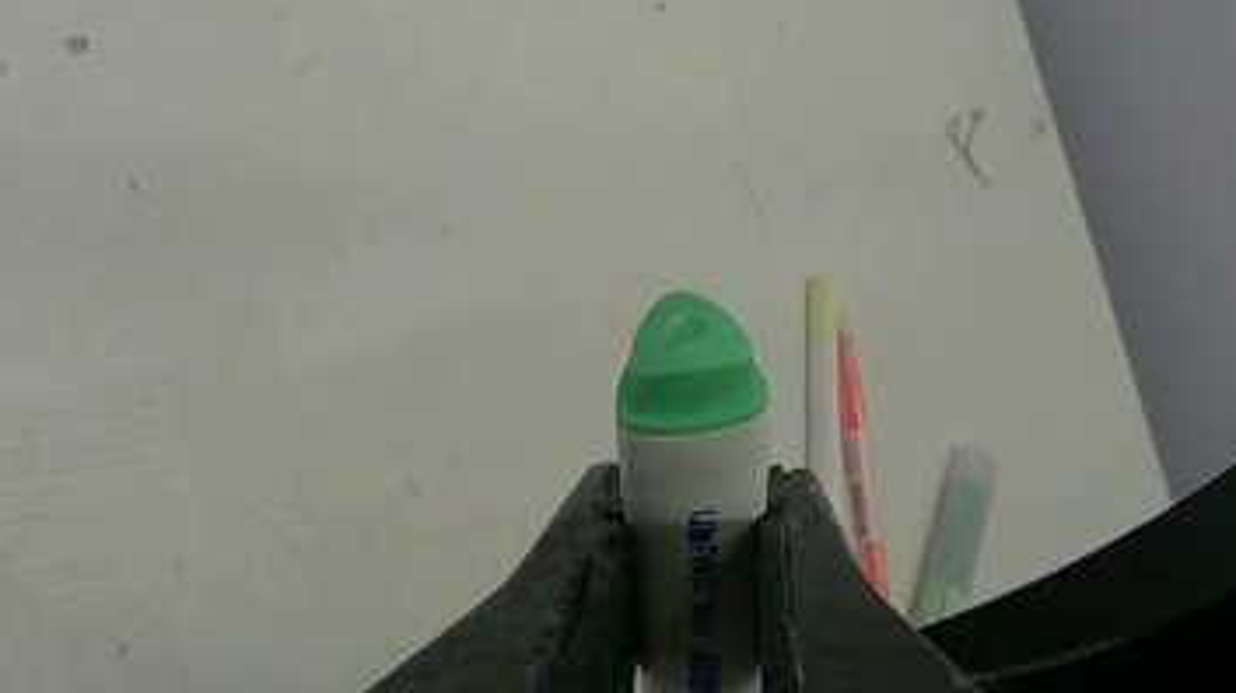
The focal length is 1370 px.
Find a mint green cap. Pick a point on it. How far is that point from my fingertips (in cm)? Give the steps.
Where the fingertips would meet: at (723, 481), depth ≈ 14.8 cm
Mint green cap: at (695, 383), depth ≈ 12.0 cm
Ahead = object depth - fingertip depth = 12.0 - 14.8 = -2.8 cm
Right of the fingertips ≈ -0.1 cm
Down from the fingertips ≈ -1.3 cm
Distance = √(ahead² + right² + down²) = √((-2.8)² + (-0.1)² + (-1.3)²) = 3.1 cm
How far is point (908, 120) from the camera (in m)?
0.702
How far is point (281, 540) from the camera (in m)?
0.418
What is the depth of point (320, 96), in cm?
47.1
